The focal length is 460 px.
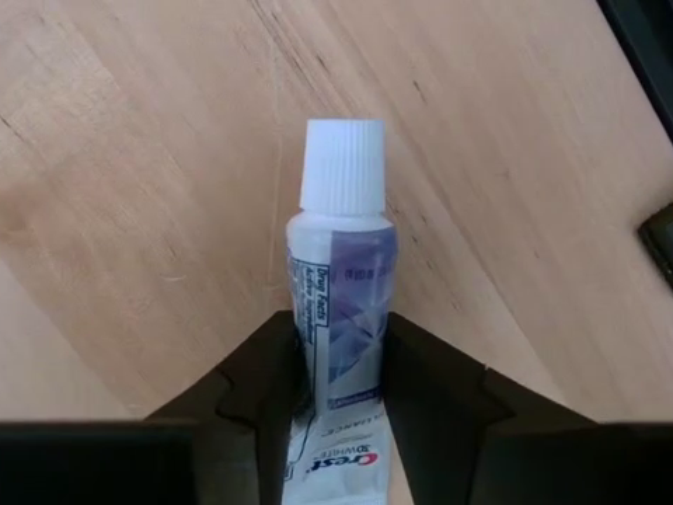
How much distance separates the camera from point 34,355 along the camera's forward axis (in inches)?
3.98

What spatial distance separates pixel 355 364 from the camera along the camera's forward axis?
9.2 cm

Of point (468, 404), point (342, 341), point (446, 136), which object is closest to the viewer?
point (468, 404)

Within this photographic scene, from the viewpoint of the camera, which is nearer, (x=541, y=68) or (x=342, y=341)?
(x=342, y=341)

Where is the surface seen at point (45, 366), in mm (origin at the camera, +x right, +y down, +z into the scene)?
(-70, 27, 102)

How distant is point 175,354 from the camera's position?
107 millimetres

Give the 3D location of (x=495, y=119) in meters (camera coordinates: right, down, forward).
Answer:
(0.038, -0.032, 0.112)

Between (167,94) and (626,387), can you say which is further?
(626,387)

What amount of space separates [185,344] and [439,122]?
3.17 inches

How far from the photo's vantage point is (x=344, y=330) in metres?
0.090

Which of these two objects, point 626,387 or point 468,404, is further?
point 626,387

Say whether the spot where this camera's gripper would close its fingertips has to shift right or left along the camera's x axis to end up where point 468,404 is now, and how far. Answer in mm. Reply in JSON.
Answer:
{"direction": "right", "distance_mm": 18}

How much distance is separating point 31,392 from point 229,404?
0.072m

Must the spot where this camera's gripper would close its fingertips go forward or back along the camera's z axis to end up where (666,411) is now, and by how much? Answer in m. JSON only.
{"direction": "forward", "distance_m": 0.021}

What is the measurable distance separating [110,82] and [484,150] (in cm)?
8.8

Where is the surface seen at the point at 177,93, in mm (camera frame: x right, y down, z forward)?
(-36, -36, 99)

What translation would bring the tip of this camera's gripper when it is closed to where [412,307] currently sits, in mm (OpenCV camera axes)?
(18, -6, 5)

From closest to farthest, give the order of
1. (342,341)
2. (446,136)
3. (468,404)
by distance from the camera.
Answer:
(468,404)
(342,341)
(446,136)

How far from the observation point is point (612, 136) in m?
0.118

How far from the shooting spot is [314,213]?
0.289 ft

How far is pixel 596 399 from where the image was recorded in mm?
127

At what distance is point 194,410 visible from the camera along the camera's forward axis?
60 millimetres

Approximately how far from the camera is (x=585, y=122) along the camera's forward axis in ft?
0.380

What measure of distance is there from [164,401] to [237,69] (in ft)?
0.265

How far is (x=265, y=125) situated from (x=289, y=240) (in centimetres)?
3.1

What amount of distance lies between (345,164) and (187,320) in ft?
0.177

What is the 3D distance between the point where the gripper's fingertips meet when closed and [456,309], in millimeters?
31
